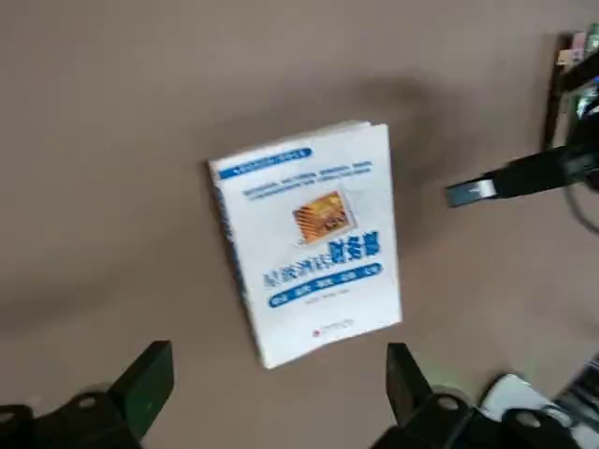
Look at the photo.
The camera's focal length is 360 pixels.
| estimated 3D distance, the surface at (255, 388) to the surface at (329, 154) | 27.8 cm. |
| more distant: the surface at (255, 388) or the surface at (339, 160) | The surface at (255, 388). |
| farther of the surface at (66, 58) and the surface at (329, 154) | The surface at (329, 154). |
| range to the surface at (146, 321) | 33.0 cm. |
| the surface at (267, 37) observed depth | 32.2 cm. |
